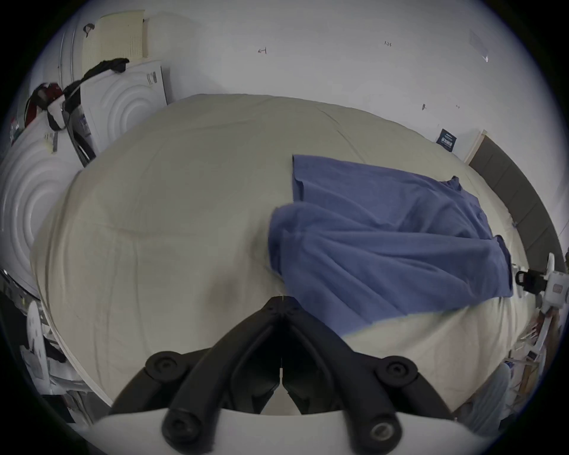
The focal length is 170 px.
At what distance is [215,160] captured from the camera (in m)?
0.26

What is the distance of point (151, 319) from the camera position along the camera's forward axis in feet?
0.37

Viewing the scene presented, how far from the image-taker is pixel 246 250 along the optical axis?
6.63 inches

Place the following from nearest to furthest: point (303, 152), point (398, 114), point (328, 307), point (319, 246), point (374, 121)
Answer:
point (328, 307)
point (319, 246)
point (303, 152)
point (374, 121)
point (398, 114)

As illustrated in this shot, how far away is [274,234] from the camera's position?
0.17m

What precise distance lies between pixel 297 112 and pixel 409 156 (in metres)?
0.38

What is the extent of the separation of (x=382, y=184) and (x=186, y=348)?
34.3 cm

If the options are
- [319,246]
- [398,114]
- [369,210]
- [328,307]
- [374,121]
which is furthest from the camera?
[398,114]

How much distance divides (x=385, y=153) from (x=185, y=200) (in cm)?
44.2

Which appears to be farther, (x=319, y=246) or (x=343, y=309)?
(x=319, y=246)

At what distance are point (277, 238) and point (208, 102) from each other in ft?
2.45

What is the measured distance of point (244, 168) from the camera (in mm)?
250

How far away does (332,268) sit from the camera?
151mm

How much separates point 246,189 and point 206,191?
2.24 inches

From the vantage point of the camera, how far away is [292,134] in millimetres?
339

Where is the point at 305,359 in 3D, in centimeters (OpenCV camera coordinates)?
(1.0, 6.6, 6.7)

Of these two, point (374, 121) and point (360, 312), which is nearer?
point (360, 312)

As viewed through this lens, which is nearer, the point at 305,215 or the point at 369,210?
the point at 305,215

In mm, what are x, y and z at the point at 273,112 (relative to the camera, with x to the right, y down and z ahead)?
(-35, -364, 445)

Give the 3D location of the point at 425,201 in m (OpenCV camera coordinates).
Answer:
(0.258, -0.050, 0.237)

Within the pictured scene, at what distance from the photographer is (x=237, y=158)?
26.4 cm

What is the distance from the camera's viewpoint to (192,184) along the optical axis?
22.1 centimetres

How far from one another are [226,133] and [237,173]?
0.17 meters
